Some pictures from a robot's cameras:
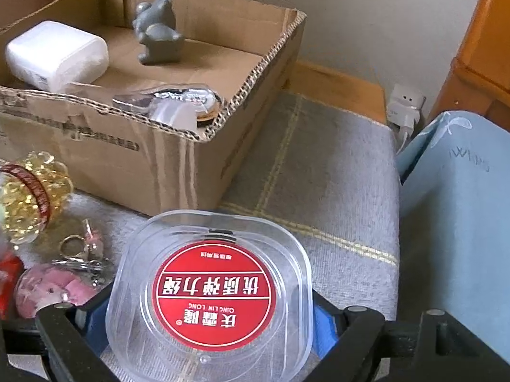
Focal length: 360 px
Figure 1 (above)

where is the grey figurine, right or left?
Left.

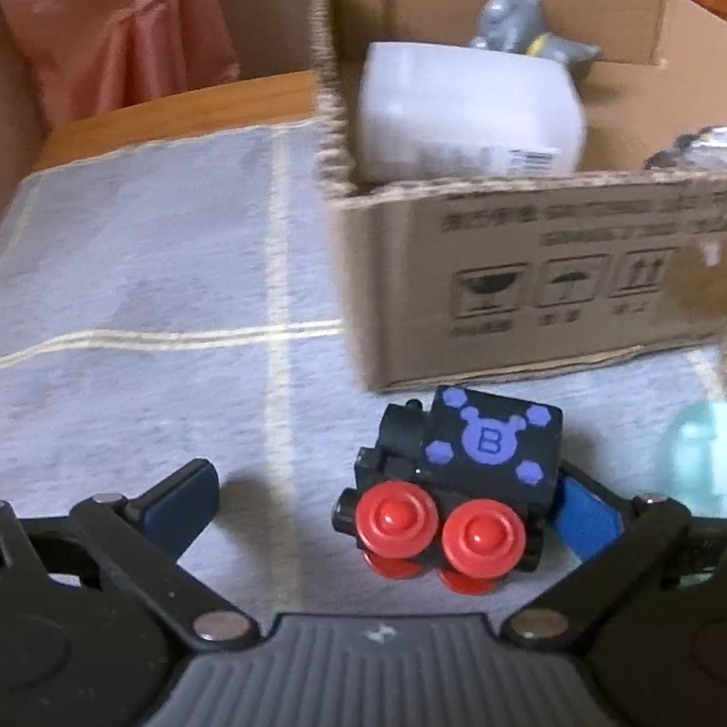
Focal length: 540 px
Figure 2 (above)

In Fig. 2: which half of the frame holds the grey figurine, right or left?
Right.

